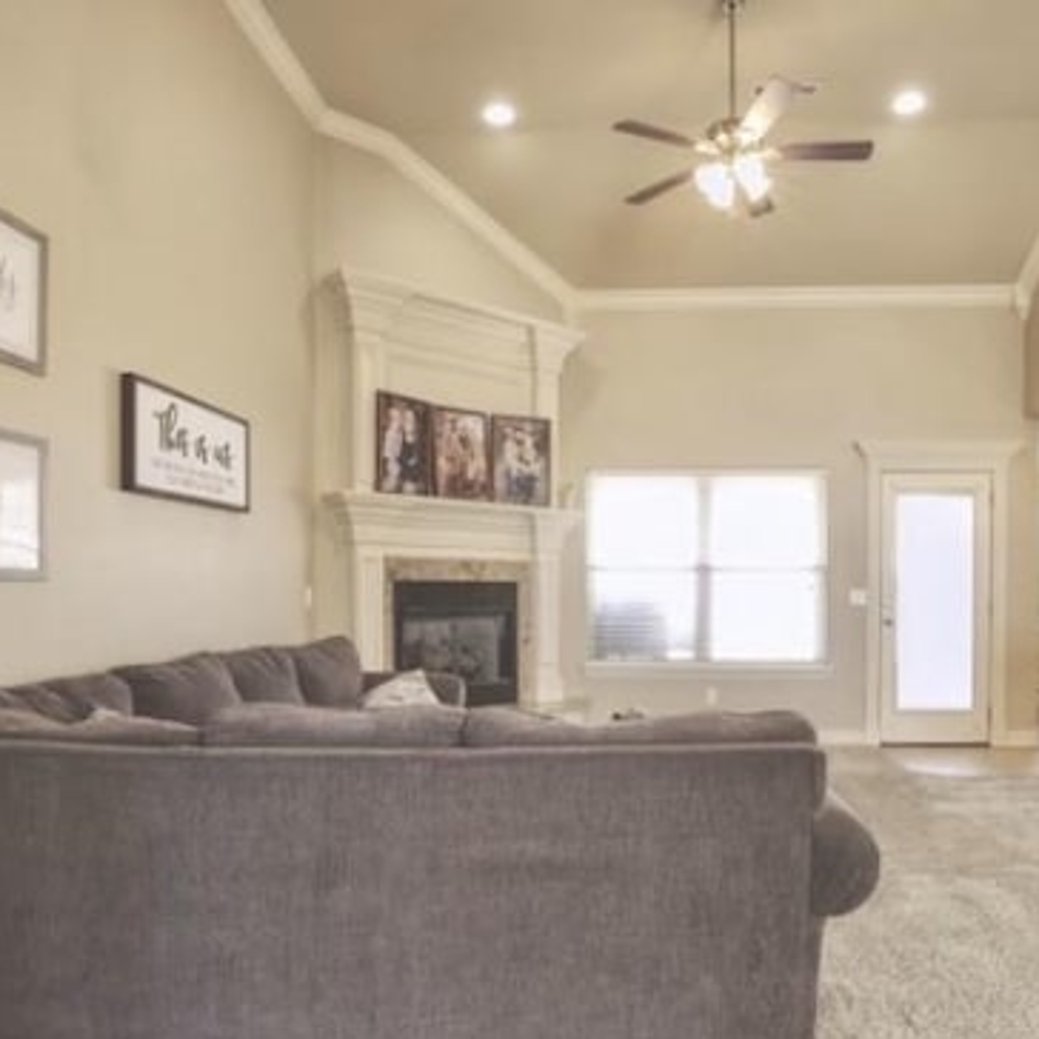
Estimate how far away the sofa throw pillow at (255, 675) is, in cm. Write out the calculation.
Endpoints: (217, 655), (304, 703)
Real size: about 41.2 cm
Apparent size = sqrt((304 - 217)^2 + (703 - 655)^2) = 99 px
Focal length: about 940 px
Depth = focal length * real size / apparent size = 940 * 41.2 / 99 = 391.2 cm
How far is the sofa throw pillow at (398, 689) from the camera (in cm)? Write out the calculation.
Endpoints: (362, 703), (443, 701)
Real size: about 36.9 cm
Apparent size = sqrt((443 - 362)^2 + (703 - 701)^2) = 81 px
Depth = focal length * real size / apparent size = 940 * 36.9 / 81 = 428.2 cm
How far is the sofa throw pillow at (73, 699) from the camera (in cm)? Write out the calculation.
Endpoints: (15, 696), (128, 685)
Real size: about 33.9 cm
Apparent size = sqrt((128 - 15)^2 + (696 - 685)^2) = 114 px
Depth = focal length * real size / apparent size = 940 * 33.9 / 114 = 279.5 cm
